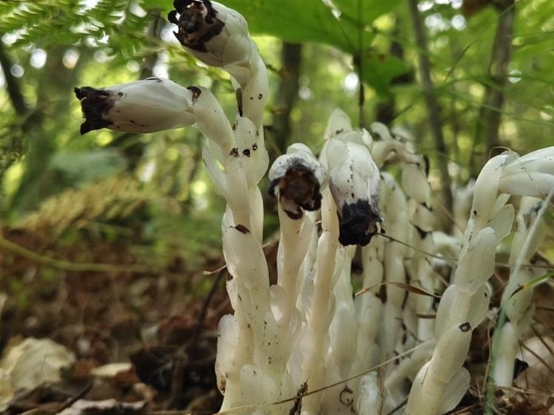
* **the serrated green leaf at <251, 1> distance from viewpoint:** 25.6 cm
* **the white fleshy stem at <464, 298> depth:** 18.6 cm
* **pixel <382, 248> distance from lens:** 22.7 cm
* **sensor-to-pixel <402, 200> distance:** 23.0 cm
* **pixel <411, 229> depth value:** 23.2 cm
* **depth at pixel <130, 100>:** 17.3 cm
